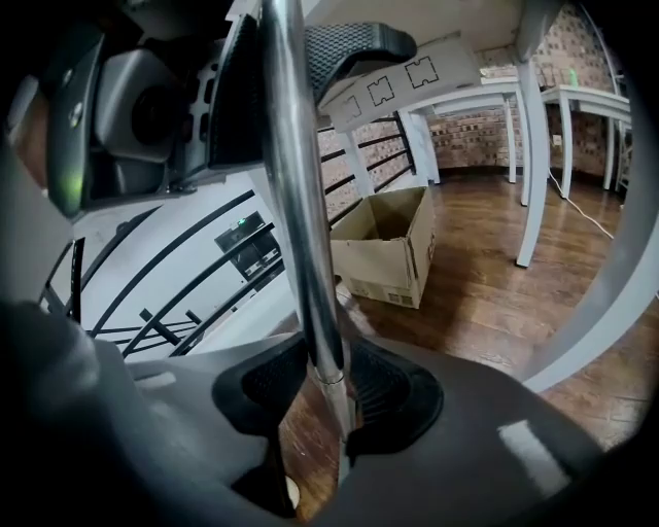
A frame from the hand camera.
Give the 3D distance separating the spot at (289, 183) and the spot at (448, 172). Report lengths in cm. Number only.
195.8
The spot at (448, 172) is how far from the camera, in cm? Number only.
126.0
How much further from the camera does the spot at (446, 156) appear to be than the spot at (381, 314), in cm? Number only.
64.8
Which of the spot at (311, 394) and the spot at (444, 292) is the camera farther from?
spot at (444, 292)
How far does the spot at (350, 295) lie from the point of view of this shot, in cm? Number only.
67.8
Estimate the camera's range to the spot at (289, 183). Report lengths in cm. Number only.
6.3
